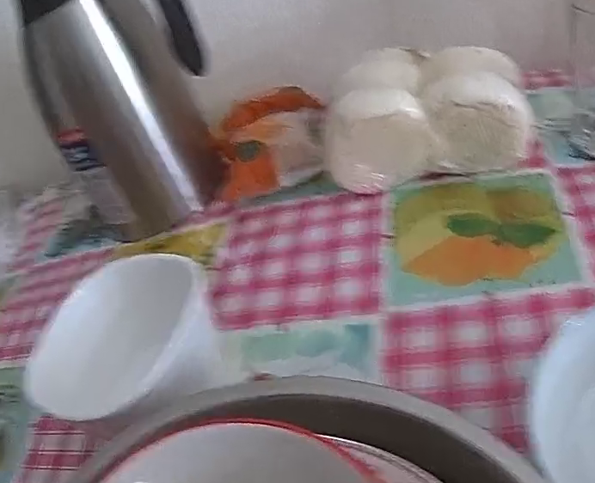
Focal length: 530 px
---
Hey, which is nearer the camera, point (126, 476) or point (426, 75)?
Point (126, 476).

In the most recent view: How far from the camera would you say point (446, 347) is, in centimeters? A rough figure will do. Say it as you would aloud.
Twenty-six centimetres.

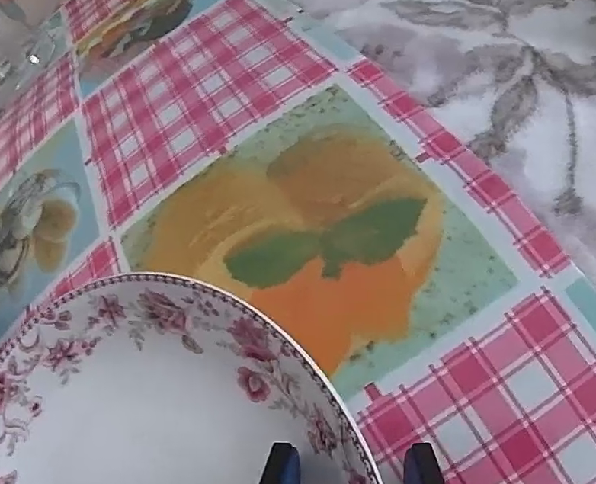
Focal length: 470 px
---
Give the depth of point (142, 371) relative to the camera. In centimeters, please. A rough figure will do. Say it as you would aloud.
Fifteen centimetres.

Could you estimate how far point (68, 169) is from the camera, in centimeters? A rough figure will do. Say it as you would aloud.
Twenty-four centimetres.

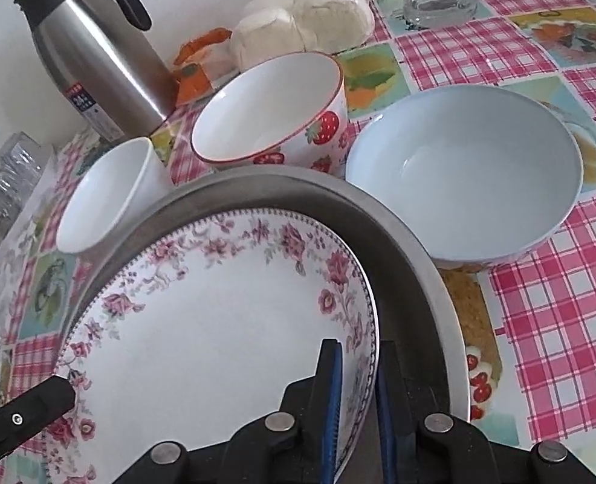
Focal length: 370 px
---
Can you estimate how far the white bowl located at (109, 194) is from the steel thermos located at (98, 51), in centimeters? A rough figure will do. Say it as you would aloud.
Eighteen centimetres.

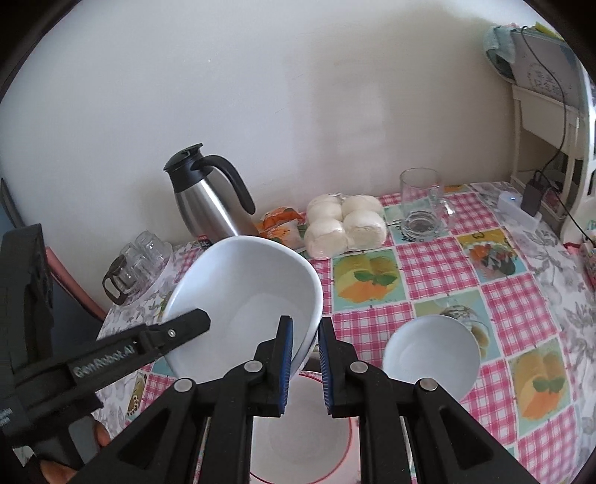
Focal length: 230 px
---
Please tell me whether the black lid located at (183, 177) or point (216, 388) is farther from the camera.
The black lid located at (183, 177).

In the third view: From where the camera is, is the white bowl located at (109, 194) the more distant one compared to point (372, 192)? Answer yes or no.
Yes.

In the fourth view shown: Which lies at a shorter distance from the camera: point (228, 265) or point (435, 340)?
Point (228, 265).

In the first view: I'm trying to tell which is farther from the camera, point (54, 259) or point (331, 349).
Point (54, 259).

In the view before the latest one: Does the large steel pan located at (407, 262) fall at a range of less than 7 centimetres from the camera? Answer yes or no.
No.

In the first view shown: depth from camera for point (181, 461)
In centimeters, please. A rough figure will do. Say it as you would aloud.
Fifteen centimetres.

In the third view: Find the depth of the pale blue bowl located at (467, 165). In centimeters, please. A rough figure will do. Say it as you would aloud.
Eighteen centimetres.

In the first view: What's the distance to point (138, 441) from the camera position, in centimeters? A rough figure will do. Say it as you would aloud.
Twenty centimetres.

